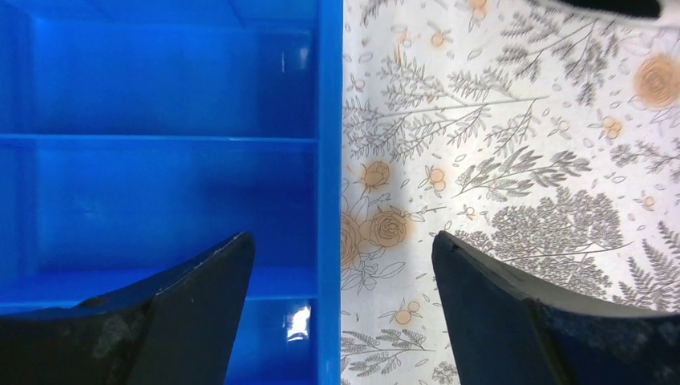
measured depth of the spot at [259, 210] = 23.7 cm.
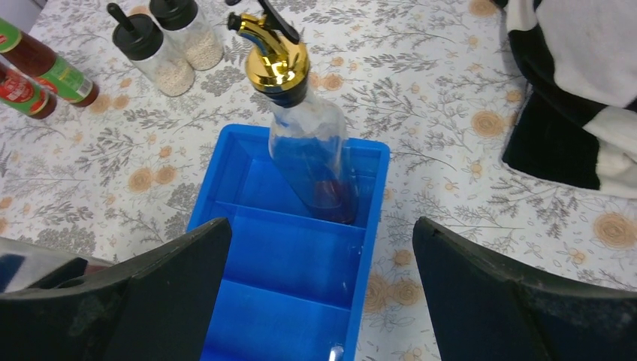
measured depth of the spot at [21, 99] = 51.3 cm.
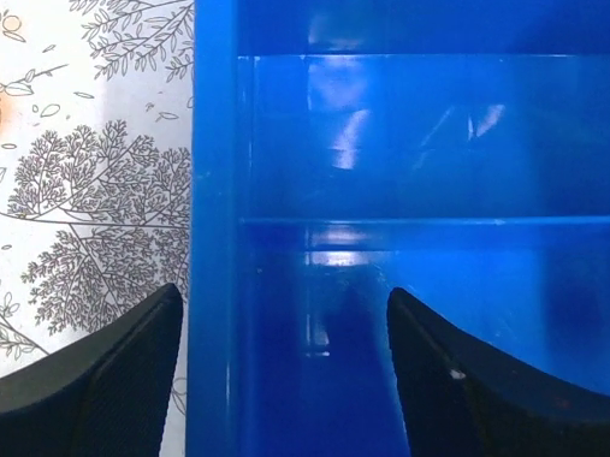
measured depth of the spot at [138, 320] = 11.3 cm.
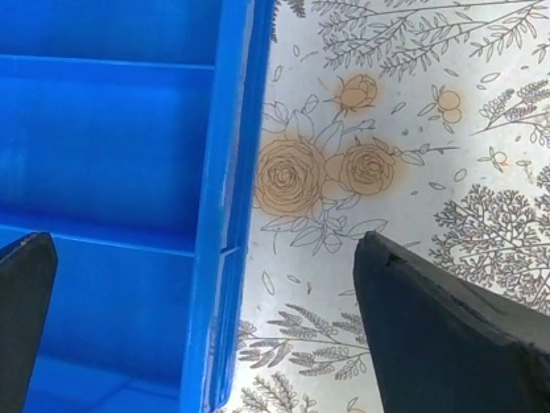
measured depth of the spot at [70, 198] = 31.5 cm.
